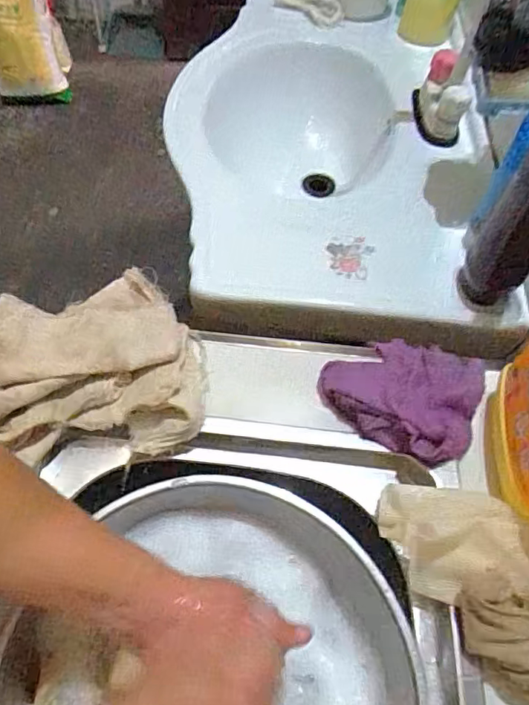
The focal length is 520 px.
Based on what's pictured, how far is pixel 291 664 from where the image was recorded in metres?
0.459

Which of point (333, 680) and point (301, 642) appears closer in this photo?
point (301, 642)

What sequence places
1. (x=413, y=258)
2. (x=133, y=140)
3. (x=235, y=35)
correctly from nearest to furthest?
(x=413, y=258) < (x=235, y=35) < (x=133, y=140)

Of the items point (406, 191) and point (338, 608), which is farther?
point (406, 191)

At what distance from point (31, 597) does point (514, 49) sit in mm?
658

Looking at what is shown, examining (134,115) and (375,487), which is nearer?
(375,487)

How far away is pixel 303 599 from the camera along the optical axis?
1.580 ft

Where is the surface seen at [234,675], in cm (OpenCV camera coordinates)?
(-1.9, 19.6, 30.9)

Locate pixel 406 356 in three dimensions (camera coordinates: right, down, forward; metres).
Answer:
(0.140, 0.005, 0.526)

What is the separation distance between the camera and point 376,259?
0.636 metres

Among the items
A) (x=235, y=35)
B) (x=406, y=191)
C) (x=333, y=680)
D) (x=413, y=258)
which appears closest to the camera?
(x=333, y=680)

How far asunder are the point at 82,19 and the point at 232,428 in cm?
242.1

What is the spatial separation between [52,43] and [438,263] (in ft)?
6.371

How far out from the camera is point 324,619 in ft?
1.552

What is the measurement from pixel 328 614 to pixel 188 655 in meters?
0.188

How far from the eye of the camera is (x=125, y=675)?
0.349m

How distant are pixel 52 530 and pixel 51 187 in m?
1.732

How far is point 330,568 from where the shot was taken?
482mm

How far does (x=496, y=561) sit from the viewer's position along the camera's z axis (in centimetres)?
39.9

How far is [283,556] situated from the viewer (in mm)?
492

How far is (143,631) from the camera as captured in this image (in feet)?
1.136

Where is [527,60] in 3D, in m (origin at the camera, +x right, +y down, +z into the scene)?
(0.269, -0.299, 0.558)

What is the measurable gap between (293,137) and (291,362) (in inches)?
21.40
